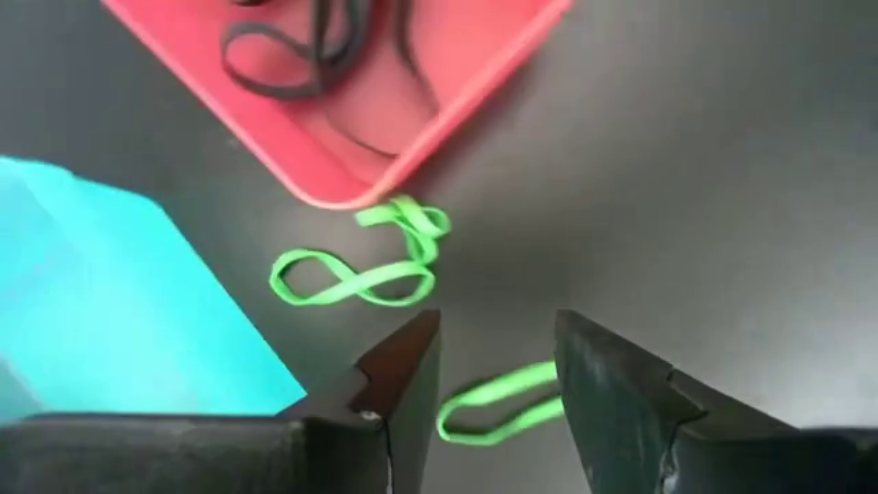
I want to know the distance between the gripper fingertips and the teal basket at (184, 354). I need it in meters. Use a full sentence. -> Distance from the claw tips to the teal basket at (184, 354) is estimated at 0.155 m.
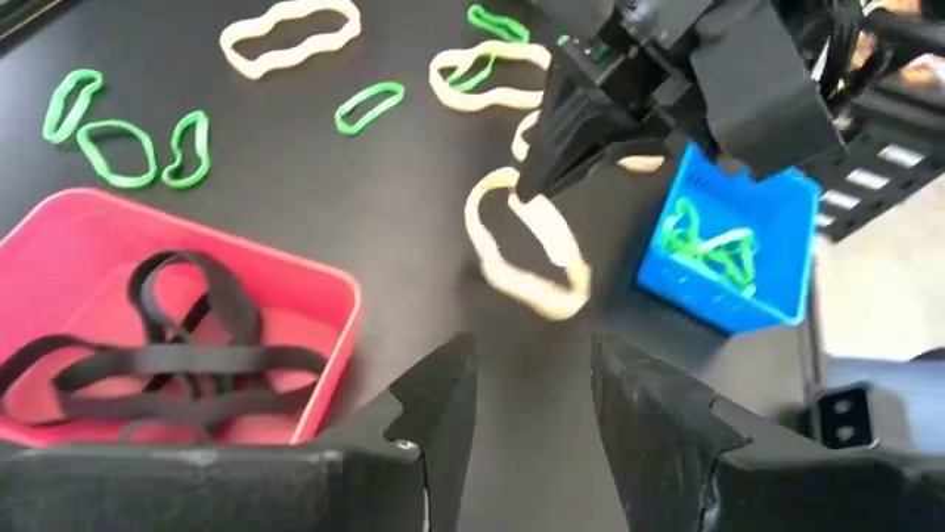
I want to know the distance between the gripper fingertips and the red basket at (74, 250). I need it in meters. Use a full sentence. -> Distance from the claw tips to the red basket at (74, 250) is estimated at 0.303 m.
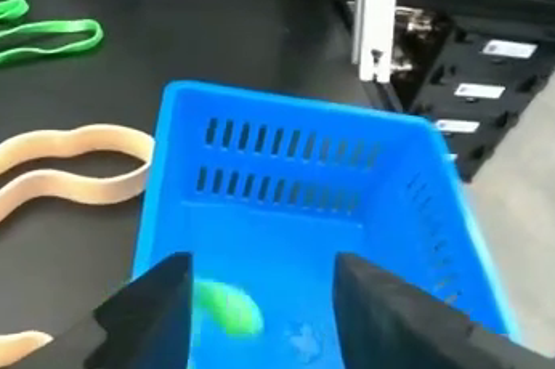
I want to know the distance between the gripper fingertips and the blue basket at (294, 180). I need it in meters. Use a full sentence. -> Distance from the claw tips to the blue basket at (294, 180) is estimated at 0.121 m.
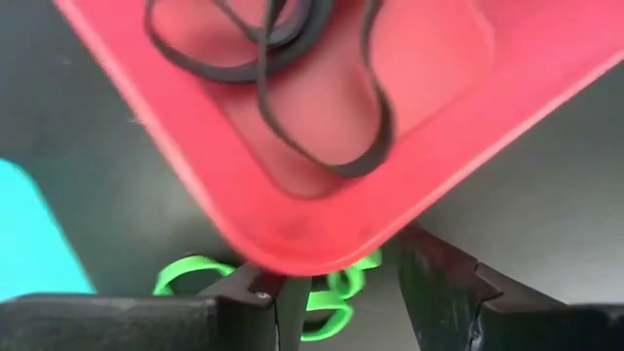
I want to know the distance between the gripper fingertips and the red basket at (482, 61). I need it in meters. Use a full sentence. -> Distance from the claw tips to the red basket at (482, 61) is estimated at 0.090 m.
